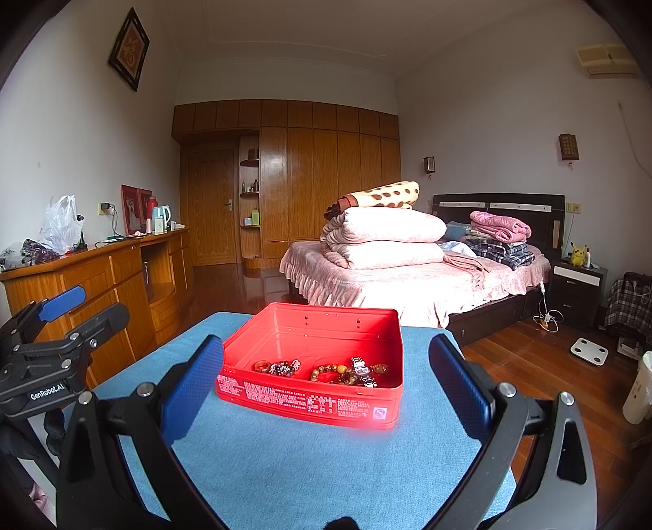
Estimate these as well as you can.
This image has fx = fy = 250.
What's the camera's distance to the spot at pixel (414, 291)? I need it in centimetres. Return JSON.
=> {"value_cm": 109.4}
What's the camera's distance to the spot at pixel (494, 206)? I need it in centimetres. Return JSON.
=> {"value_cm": 220.9}
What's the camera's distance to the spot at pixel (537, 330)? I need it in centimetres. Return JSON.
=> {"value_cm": 131.0}
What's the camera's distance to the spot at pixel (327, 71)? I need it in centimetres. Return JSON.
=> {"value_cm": 313.7}
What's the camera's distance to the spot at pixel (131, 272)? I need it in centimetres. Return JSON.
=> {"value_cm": 105.2}
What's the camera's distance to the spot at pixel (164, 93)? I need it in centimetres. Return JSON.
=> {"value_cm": 208.7}
